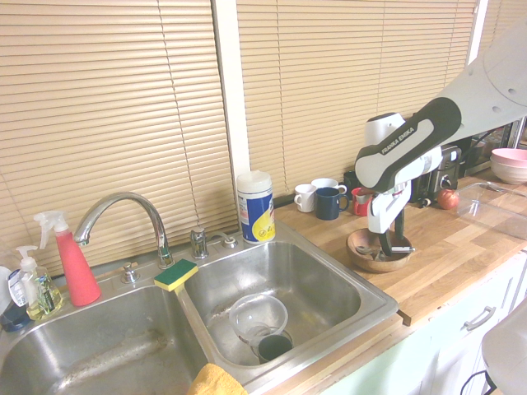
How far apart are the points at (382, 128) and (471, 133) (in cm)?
23.0
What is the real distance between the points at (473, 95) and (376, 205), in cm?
32.8
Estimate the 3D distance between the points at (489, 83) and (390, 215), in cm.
39.5
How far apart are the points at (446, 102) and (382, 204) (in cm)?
30.6
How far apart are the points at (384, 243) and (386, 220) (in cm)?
7.9
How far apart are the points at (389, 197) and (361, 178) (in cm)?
15.0
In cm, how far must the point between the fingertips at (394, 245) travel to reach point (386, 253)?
5.0
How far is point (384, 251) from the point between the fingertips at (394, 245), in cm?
5.2
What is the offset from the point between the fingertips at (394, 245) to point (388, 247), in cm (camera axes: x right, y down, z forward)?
-3.6, -0.3, -4.9
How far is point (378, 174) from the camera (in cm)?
61.7
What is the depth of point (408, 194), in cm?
85.5
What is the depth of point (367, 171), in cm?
63.3
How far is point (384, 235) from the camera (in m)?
0.80
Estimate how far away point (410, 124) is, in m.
0.53
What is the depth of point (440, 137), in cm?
49.2
